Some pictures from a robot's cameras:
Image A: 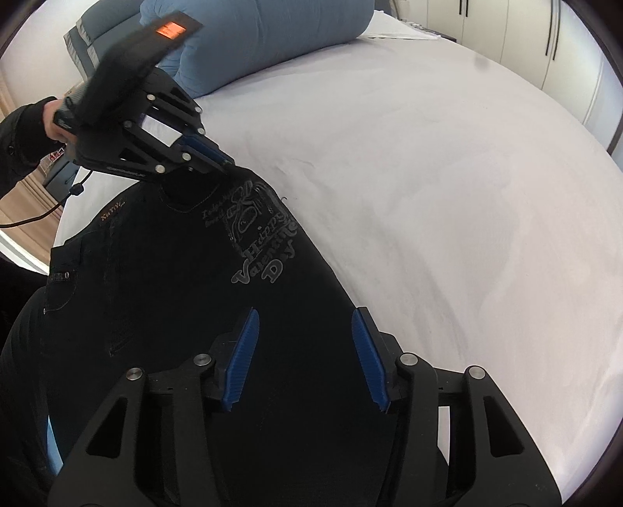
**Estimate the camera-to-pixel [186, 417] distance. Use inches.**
2.0 inches

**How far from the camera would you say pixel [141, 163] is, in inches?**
6.1 inches

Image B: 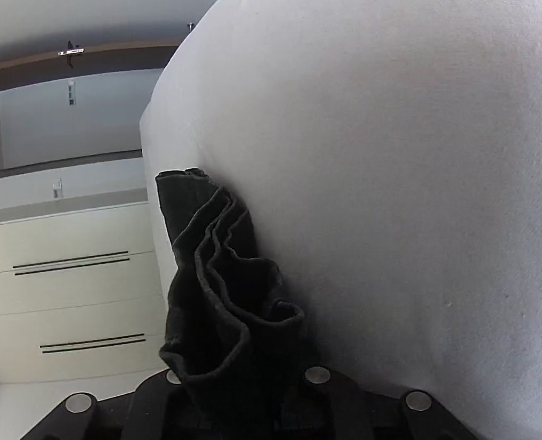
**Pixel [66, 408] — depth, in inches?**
2.2 inches

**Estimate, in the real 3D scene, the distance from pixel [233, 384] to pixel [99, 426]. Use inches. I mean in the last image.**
1.3 inches

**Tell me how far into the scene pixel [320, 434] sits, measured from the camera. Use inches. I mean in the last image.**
2.6 inches

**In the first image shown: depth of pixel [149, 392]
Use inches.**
2.4 inches

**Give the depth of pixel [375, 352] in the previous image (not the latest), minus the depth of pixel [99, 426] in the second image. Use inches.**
1.3 inches

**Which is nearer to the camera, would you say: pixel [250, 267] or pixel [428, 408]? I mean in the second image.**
pixel [428, 408]

